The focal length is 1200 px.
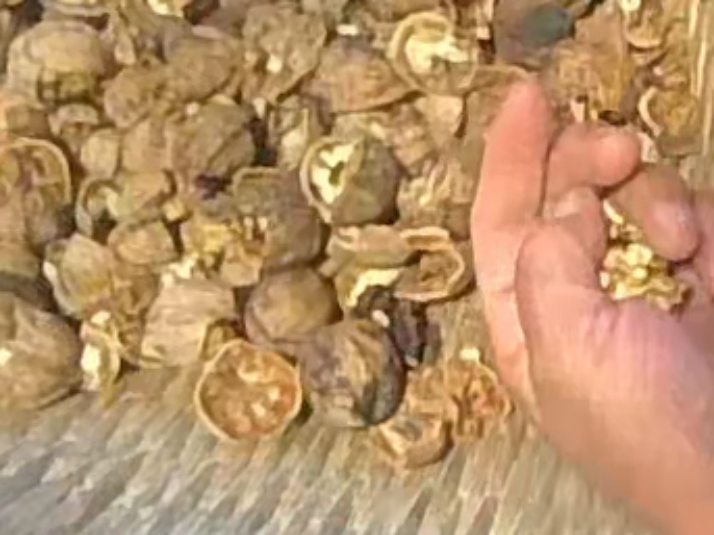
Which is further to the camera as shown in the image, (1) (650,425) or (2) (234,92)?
(2) (234,92)

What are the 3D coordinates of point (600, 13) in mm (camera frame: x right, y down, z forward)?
(72, -76, 348)

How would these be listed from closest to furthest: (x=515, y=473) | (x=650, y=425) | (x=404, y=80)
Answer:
(x=650, y=425)
(x=515, y=473)
(x=404, y=80)

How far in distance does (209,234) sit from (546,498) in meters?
0.146

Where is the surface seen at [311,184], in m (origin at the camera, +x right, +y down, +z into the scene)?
(-0.013, -0.025, 0.361)

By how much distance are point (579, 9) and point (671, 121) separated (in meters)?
0.046

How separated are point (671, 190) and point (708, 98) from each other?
0.071m

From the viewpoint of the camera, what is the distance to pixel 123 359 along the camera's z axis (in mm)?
392

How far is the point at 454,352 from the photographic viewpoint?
35.8cm

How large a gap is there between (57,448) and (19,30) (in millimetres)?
145

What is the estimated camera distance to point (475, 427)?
340 millimetres

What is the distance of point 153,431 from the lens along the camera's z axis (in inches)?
14.88

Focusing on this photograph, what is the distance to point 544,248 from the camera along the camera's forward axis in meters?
0.277

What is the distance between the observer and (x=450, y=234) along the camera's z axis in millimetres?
351

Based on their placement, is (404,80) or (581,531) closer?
(581,531)

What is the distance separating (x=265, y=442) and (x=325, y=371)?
0.108ft

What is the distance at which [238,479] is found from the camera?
0.355m

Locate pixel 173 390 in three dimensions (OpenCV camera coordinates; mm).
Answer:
(-54, 37, 384)

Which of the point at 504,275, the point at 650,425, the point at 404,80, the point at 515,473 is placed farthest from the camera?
the point at 404,80

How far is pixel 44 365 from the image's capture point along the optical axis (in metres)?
0.385

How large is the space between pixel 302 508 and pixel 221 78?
0.470ft

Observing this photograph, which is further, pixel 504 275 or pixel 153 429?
pixel 153 429

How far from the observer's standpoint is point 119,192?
16.62 inches
